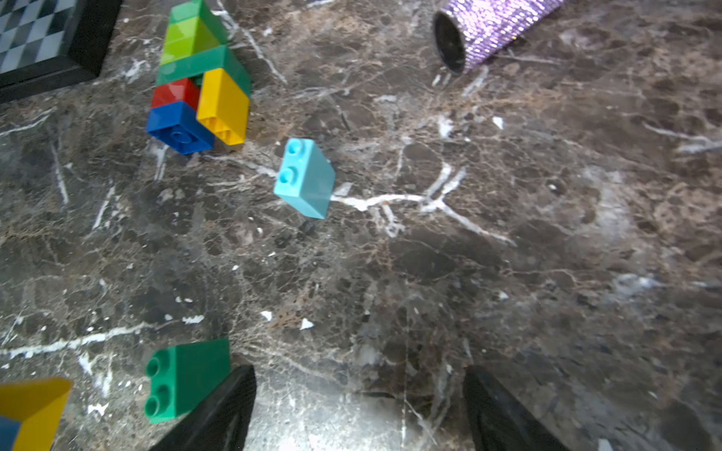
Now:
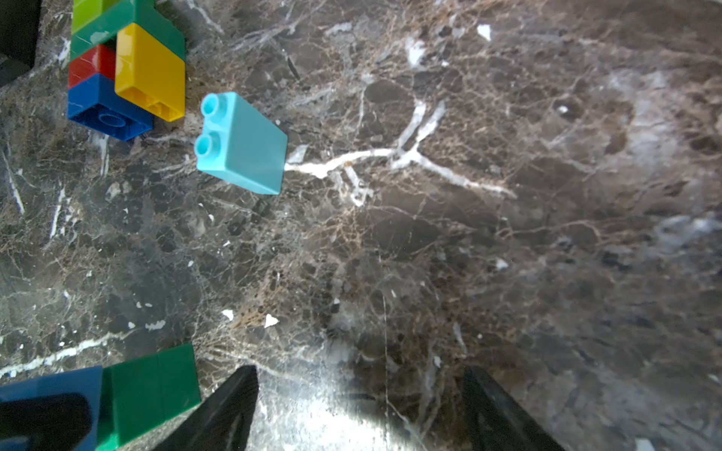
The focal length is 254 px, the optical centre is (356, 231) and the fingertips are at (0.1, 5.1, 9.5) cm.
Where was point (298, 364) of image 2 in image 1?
[329, 363]
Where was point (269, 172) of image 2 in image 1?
[321, 201]
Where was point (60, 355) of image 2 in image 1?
[86, 340]
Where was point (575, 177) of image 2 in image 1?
[559, 236]
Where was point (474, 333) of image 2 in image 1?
[479, 348]
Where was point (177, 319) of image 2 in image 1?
[216, 315]
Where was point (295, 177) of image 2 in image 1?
[339, 207]
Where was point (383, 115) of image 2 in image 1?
[417, 170]
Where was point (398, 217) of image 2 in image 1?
[423, 250]
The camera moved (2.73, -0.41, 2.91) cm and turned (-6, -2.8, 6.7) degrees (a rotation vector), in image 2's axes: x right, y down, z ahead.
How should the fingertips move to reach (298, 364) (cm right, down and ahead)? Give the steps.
Match in image 1: (329, 363)
Lens distortion: small
Without the rotation = (329, 363) rotated by (6, 2.8, -6.7) degrees = (356, 332)
Parallax in x = 356 - 298 = 58 px
Pixels from centre = 356 - 356 = 0 px
Depth = (focal length * move right - pixels from centre * move ahead) / parallax = (254 * 2.73 - 0 * 2.91) / 58 = (693.42 - 0) / 58 = 693.42 / 58 = 12.0 cm
Right of the camera: about -2.7 cm
Down from the camera: about 5.8 cm
From the fingertips = (right, down, depth) - fingertips = (-2.7, 5.8, 12.0) - (0.1, 5.1, 9.5) = (-2.8, 0.7, 2.5) cm
Would the fingertips close on that exact spot? no
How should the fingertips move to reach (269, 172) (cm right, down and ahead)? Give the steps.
Match in image 1: (321, 201)
Lens distortion: small
Without the rotation = (321, 201) rotated by (6, 2.8, -6.7) degrees = (328, 178)
Parallax in x = 328 - 269 = 59 px
Pixels from centre = 328 - 356 = -28 px
Depth = (focal length * move right - pixels from centre * move ahead) / parallax = (254 * 2.73 - (-28) * 2.91) / 59 = (693.42 - (-81.48)) / 59 = 774.9 / 59 = 13.1 cm
Right of the camera: about -4.5 cm
Down from the camera: about -2.8 cm
From the fingertips = (right, down, depth) - fingertips = (-4.5, -2.8, 13.1) - (0.1, 5.1, 9.5) = (-4.6, -7.9, 3.6) cm
Would the fingertips close on that exact spot? no
